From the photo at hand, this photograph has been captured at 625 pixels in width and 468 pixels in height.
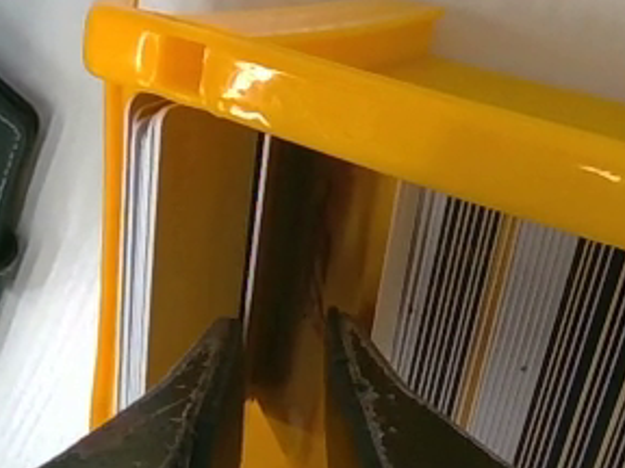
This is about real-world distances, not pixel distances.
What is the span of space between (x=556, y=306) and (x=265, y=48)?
0.091m

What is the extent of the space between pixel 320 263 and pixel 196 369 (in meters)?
0.061

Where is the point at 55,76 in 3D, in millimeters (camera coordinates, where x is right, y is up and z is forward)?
(-69, 42, 226)

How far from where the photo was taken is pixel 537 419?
6.96 inches

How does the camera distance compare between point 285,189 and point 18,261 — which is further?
point 18,261

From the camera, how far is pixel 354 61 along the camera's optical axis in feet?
0.469

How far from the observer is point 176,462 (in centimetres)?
8.5

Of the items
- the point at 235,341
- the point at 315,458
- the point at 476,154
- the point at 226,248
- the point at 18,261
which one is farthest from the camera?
the point at 18,261

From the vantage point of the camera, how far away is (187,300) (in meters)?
0.147

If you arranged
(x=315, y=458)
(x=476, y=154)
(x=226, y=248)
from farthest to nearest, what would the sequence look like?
(x=315, y=458)
(x=226, y=248)
(x=476, y=154)

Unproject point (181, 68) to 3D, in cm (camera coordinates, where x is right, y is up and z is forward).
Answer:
(-1.7, 2.2, 11.1)

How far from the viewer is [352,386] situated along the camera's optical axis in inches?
4.27

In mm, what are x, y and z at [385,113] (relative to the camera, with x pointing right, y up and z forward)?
(8, 14, 99)

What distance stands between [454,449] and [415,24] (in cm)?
9.5

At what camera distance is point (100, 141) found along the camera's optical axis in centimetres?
22.5

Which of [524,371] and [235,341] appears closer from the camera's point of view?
[235,341]

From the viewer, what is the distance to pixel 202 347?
125mm

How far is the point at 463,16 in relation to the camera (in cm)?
16.8

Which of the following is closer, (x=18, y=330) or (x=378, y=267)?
(x=378, y=267)

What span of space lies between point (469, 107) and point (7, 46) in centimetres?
17.6

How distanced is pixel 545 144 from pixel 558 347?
0.090m

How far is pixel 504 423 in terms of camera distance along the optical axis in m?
0.181
